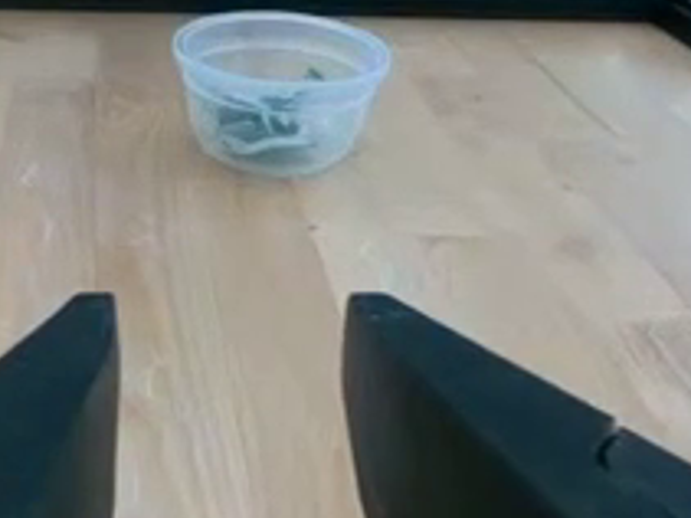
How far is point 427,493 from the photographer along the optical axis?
8.8 centimetres

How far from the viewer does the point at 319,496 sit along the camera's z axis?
0.329 m

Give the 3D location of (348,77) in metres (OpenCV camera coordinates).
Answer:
(0.000, -0.091, 0.535)

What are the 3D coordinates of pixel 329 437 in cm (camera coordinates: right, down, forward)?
(-0.7, 5.7, 35.3)

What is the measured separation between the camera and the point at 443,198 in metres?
0.510

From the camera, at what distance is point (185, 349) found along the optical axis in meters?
0.381

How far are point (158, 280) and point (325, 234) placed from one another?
8.4 cm

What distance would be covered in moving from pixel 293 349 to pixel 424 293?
70 mm

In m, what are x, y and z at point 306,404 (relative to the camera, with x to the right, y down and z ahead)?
(-0.015, 0.048, 0.366)

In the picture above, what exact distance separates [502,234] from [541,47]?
269 millimetres

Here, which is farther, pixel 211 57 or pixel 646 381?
pixel 211 57

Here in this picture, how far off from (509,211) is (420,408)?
1.401ft

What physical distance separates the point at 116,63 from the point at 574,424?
57.2 cm

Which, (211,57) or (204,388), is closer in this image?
(204,388)

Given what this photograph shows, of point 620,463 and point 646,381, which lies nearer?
point 620,463

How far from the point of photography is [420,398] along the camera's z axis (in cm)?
8.8

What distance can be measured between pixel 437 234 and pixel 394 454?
389 millimetres

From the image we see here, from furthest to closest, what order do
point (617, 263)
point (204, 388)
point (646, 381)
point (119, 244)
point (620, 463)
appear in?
point (617, 263), point (119, 244), point (646, 381), point (204, 388), point (620, 463)

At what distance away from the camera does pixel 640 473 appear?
7.4 cm

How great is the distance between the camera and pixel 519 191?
20.74 inches

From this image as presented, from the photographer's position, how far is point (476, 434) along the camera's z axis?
3.10 inches

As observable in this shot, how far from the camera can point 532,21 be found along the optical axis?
766 mm

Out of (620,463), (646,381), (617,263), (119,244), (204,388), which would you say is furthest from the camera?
(617,263)
